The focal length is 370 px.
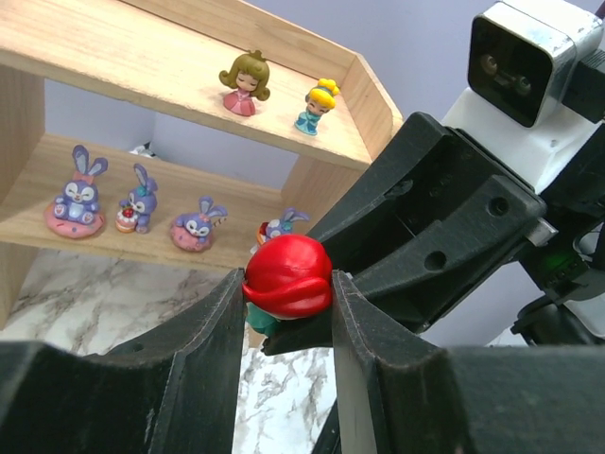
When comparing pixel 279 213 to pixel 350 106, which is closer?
pixel 350 106

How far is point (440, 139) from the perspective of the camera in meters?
0.17

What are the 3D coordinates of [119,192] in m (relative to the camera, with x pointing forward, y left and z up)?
(0.512, 0.258, 0.054)

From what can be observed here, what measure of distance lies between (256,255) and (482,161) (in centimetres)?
10.8

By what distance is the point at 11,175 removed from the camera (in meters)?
0.44

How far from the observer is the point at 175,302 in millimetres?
676

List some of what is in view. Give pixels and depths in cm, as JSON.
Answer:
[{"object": "red-headed toy", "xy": [288, 276], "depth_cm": 13.2}, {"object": "shelf", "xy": [190, 85], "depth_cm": 36.0}]

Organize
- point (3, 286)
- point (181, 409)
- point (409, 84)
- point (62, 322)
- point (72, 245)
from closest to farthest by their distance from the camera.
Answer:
point (181, 409), point (72, 245), point (3, 286), point (62, 322), point (409, 84)

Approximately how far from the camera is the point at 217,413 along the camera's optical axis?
0.303 ft

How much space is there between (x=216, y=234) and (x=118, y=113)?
18.91 inches

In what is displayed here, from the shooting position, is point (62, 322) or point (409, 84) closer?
point (62, 322)

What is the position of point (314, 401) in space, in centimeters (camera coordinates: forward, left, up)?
(66.2, -1.7, -30.5)

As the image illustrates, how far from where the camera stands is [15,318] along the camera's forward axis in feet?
1.79

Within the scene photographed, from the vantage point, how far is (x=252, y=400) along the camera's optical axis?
0.61 metres

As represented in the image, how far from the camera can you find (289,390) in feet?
2.15

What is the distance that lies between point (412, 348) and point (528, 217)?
0.10m

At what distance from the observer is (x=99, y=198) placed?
19.33 inches

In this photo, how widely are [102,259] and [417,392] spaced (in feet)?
2.42
